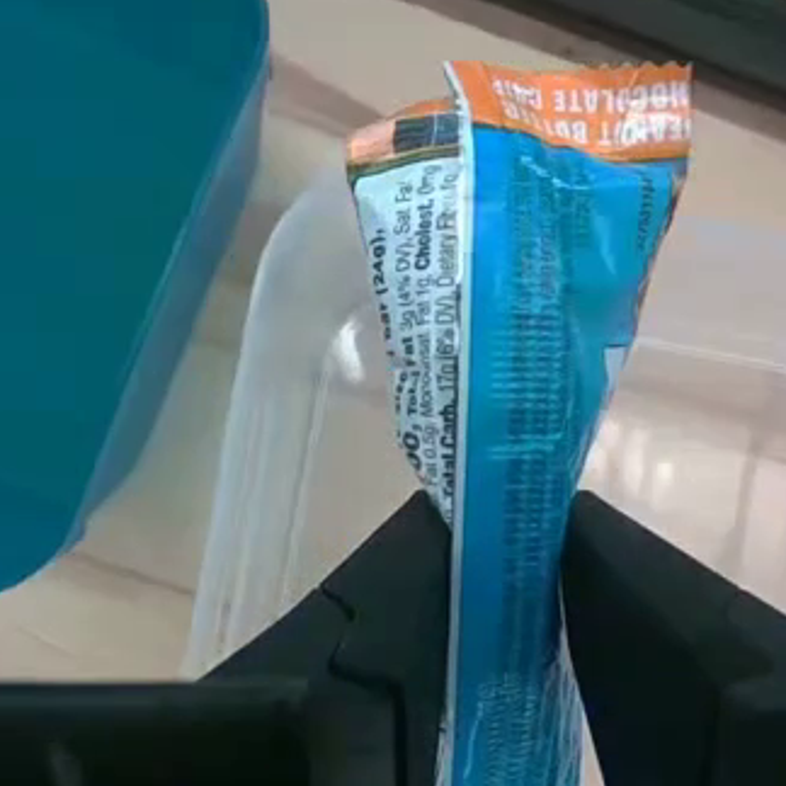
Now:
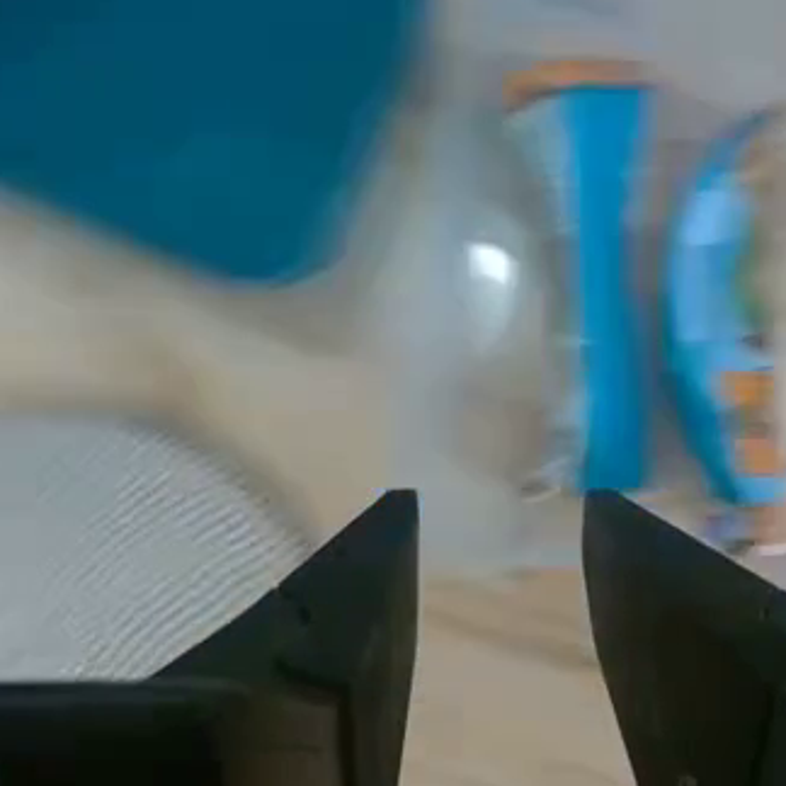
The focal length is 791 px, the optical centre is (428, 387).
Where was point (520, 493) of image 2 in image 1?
hidden
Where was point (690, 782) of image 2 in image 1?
on the gripper
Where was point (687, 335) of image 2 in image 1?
hidden
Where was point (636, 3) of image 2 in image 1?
hidden
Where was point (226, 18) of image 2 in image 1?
out of view
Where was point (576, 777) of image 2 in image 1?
out of view
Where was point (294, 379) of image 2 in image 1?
[78, 622]
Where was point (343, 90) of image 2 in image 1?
[139, 262]
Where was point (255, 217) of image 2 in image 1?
[26, 419]
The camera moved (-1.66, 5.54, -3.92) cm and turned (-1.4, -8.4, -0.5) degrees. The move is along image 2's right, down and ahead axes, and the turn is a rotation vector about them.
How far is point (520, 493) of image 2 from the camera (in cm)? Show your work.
In image 1: hidden, so can't triangulate
Estimated depth ≈ 24.4 cm
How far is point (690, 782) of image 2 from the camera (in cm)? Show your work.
In image 1: it moves with the camera, so can't triangulate
Estimated depth ≈ 7.3 cm
